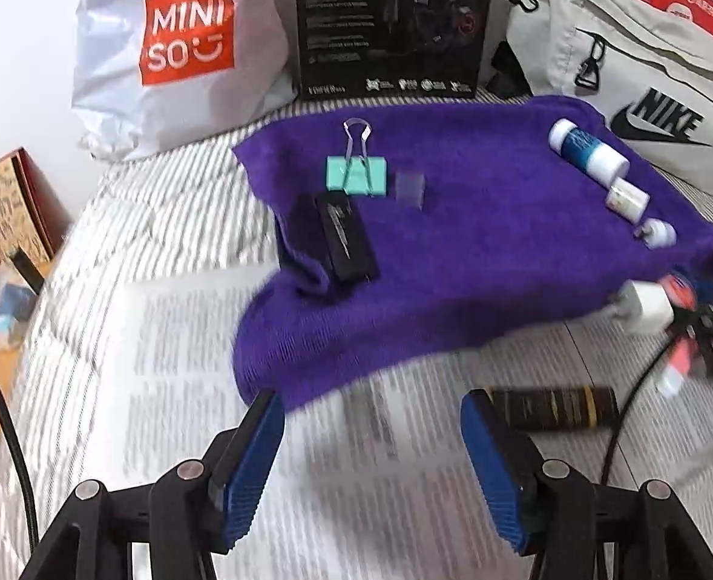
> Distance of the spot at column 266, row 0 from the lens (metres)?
0.259 m
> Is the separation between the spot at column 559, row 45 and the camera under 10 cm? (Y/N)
N
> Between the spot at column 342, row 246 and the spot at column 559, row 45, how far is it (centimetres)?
34.1 cm
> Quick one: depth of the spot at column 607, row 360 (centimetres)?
17.5 cm
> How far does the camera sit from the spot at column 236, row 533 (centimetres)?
6.7 cm
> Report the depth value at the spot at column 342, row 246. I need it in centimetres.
21.3 cm
